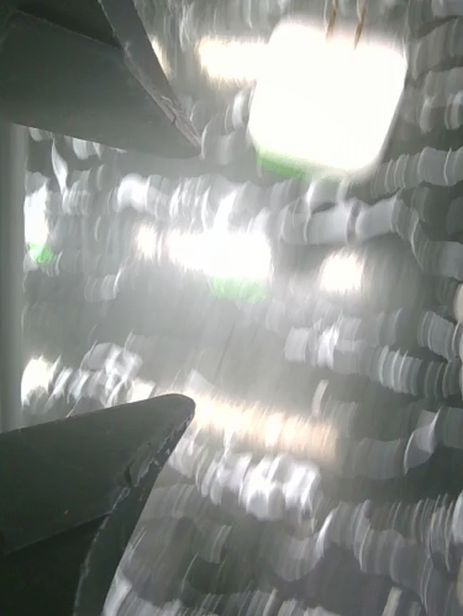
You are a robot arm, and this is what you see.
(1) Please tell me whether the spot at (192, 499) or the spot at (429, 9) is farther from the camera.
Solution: The spot at (192, 499).
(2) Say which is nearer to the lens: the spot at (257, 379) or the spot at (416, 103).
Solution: The spot at (416, 103).
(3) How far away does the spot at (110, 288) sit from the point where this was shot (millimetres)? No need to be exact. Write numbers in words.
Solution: Two hundred ninety-four millimetres.
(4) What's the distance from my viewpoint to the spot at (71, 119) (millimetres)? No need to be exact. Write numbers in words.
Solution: One hundred fifteen millimetres.
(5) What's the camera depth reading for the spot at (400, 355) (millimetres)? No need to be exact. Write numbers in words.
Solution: Two hundred fifty millimetres.
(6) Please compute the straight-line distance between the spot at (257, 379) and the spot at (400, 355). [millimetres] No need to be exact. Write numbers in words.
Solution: Eighty-one millimetres.
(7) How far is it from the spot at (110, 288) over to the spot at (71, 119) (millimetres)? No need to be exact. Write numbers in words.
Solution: One hundred eighty-six millimetres.
